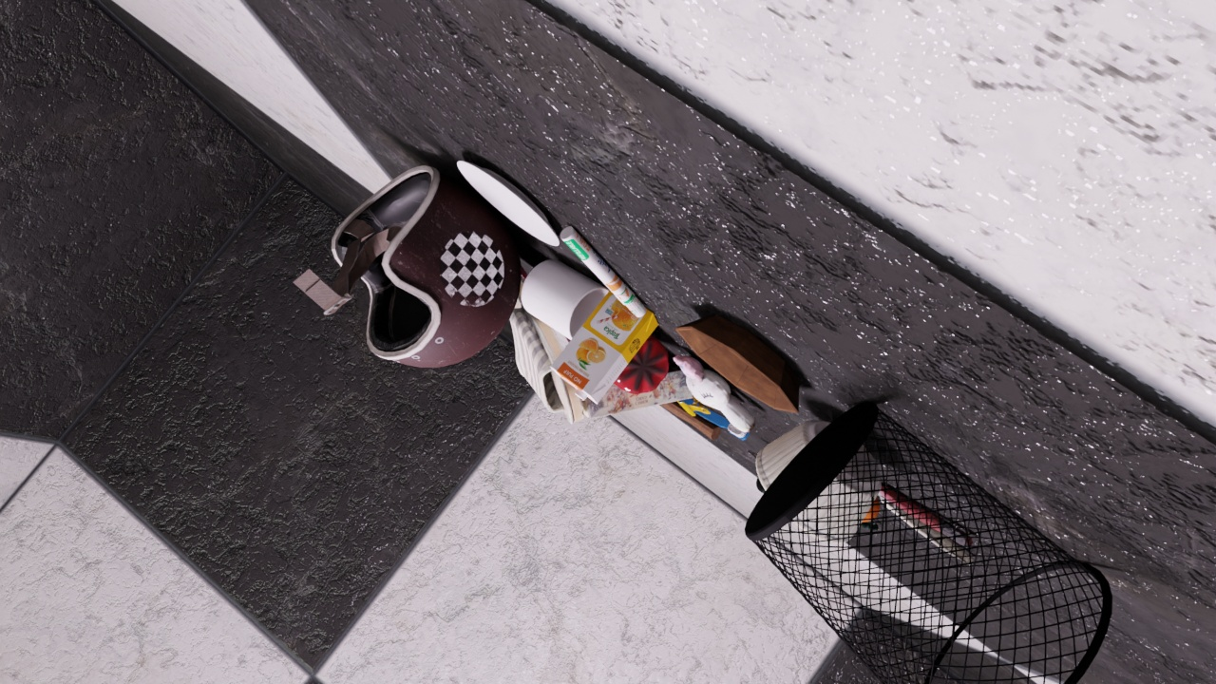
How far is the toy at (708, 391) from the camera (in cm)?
103.3
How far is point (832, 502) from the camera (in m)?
1.150
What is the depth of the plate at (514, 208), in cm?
91.7
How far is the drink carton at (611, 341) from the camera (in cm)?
98.1
